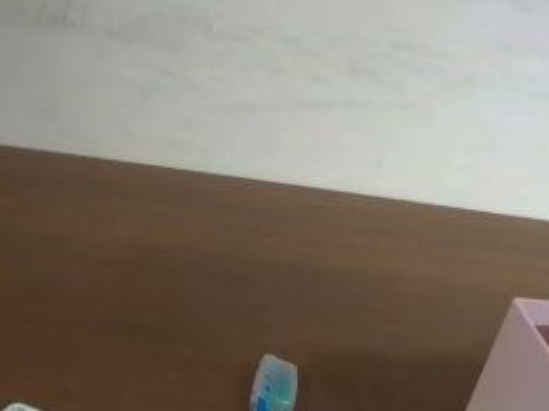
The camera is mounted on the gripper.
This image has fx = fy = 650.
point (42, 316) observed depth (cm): 39.1
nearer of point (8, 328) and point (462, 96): point (8, 328)
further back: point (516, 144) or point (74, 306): point (516, 144)
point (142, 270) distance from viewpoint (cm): 45.6
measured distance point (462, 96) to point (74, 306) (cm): 39.4
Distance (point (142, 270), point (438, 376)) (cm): 21.3
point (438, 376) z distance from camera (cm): 39.9
